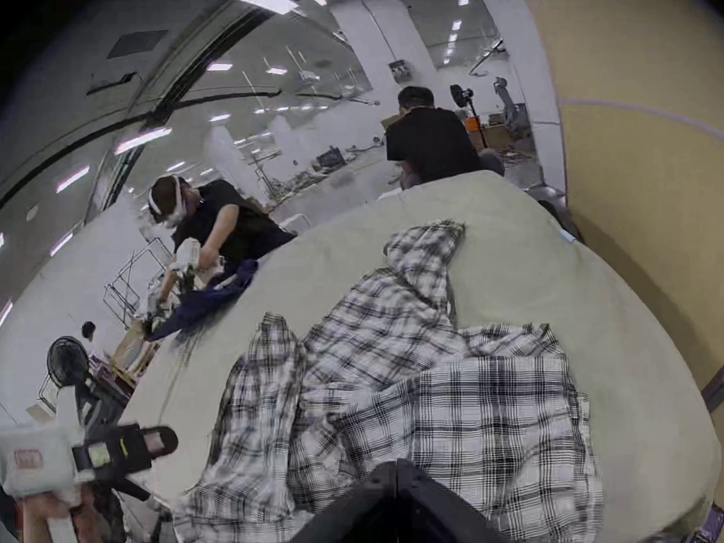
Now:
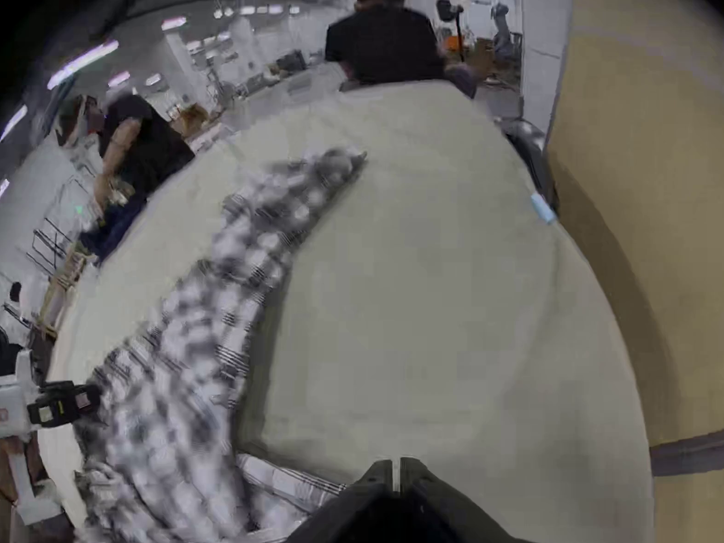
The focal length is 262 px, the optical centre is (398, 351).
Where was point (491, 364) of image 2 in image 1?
[559, 289]
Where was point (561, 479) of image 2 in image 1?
[606, 320]
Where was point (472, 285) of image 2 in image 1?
[542, 267]
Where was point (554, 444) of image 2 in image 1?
[597, 309]
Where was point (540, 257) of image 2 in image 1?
[569, 253]
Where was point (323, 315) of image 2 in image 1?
[477, 286]
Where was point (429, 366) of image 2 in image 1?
[534, 293]
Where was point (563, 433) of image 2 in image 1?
[600, 305]
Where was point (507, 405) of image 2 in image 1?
[571, 300]
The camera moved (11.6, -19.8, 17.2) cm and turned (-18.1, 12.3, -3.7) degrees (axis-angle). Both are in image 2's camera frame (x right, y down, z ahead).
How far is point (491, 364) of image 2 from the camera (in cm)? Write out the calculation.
In image 1: (559, 289)
Lens distortion: too large to triangulate
Depth ≈ 16.9 cm
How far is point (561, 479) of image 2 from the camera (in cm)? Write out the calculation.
In image 1: (606, 320)
Lens distortion: too large to triangulate
Depth ≈ 13.1 cm
